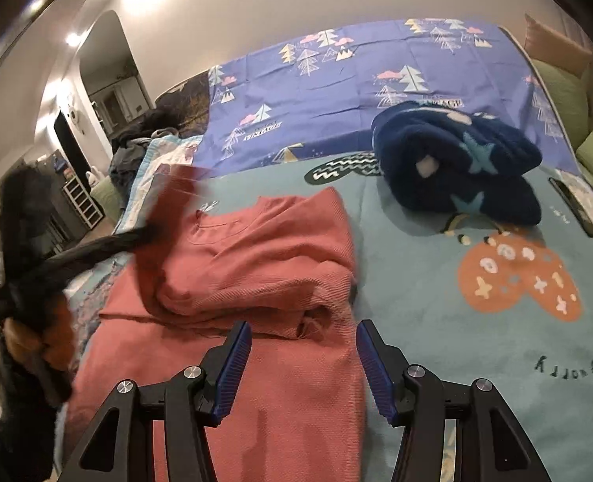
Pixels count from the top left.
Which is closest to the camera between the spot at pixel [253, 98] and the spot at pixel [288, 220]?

the spot at pixel [288, 220]

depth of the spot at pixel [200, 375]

~6.9 cm

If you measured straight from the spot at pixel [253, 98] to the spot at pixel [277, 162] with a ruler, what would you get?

~55.3 cm

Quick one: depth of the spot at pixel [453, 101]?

~52.7 cm

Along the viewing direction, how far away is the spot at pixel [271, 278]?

~20.3 cm

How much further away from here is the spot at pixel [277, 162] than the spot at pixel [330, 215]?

~39.2 cm

